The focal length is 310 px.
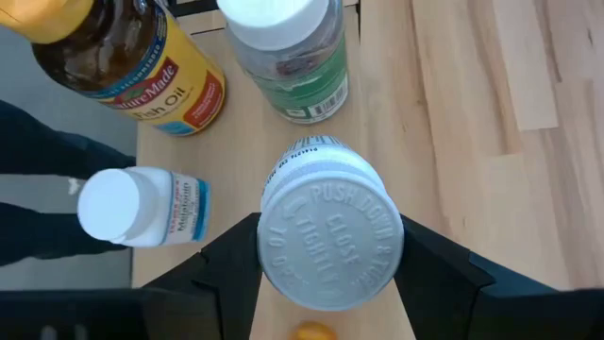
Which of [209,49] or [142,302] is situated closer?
[142,302]

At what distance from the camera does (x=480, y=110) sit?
1.164ft

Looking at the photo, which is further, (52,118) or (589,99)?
(52,118)

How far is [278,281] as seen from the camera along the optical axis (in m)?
0.086

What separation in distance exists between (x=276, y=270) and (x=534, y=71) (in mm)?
412

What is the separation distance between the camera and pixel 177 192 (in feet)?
0.642

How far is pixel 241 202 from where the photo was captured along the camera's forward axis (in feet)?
0.775

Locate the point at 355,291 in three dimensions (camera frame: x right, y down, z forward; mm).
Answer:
(15, 33, 85)

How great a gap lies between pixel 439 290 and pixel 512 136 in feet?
1.148

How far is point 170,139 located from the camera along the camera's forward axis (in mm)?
257

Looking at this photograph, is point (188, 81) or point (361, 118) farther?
point (361, 118)

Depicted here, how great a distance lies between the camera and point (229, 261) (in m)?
0.070

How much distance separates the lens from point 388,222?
0.083m

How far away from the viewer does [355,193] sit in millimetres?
82

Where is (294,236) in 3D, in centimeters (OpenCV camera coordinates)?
(-0.2, 1.7, 8.4)

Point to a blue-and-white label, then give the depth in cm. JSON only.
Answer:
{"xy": [185, 210], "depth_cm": 20.4}

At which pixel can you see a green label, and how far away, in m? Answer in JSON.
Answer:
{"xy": [310, 89], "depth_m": 0.175}

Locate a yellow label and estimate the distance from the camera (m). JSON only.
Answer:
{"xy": [181, 83], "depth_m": 0.193}

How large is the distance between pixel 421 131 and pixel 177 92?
0.280m

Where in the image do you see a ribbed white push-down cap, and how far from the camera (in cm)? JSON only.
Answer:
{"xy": [329, 235], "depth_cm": 8.3}

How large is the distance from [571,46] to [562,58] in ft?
0.053
